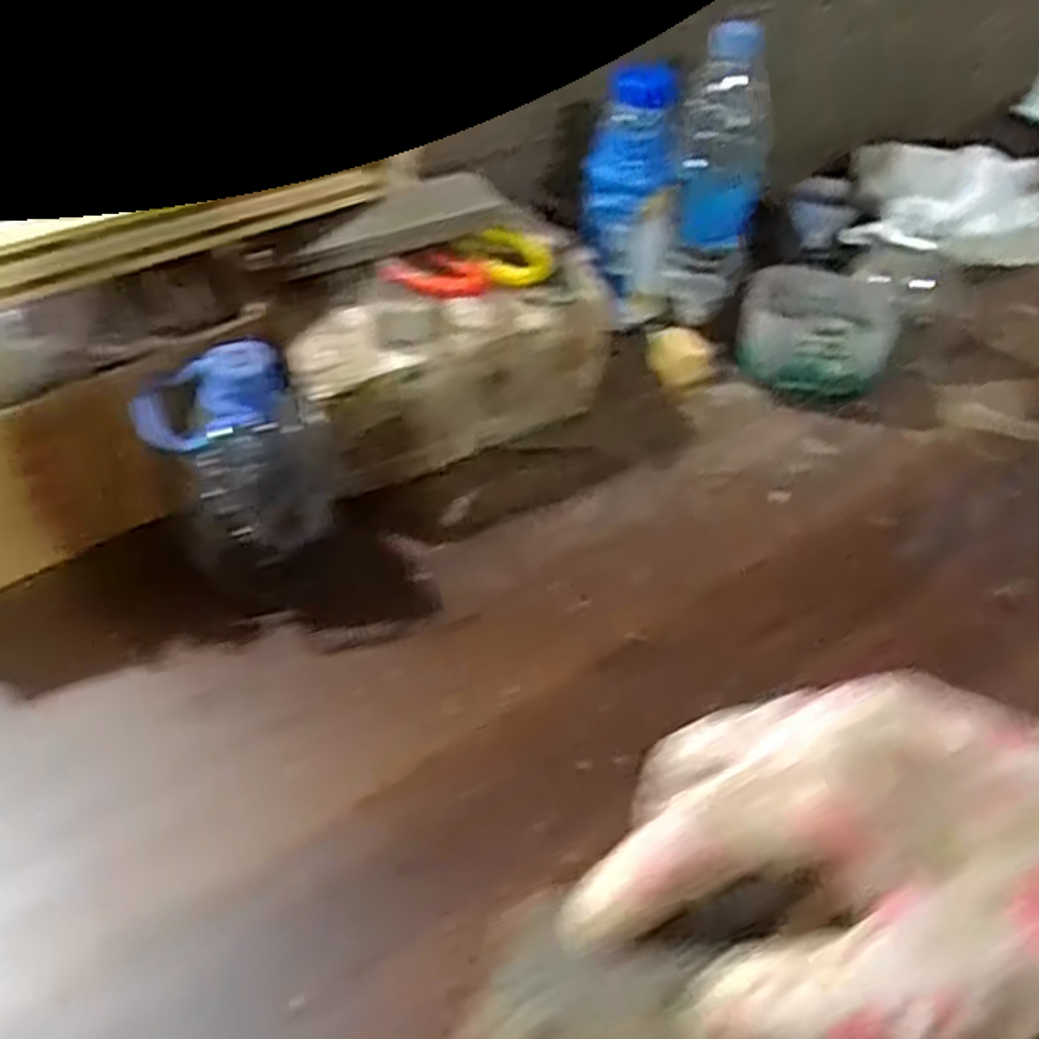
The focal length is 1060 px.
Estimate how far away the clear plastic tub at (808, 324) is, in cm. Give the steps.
Edge pixels: (736, 331), (900, 331)
Actual span ≈ 12.8 cm
Span in pixels = 900 - 736 = 164 px
Depth = focal length · actual span / span in pixels = 1060 · 12.8 / 164 = 82.7 cm
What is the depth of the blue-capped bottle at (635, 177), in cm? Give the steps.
Edge pixels: (644, 62), (622, 323)
Actual span ≈ 19.8 cm
Span in pixels = √((644 - 622)² + (323 - 62)²) = 262 px
Depth = focal length · actual span / span in pixels = 1060 · 19.8 / 262 = 80.1 cm
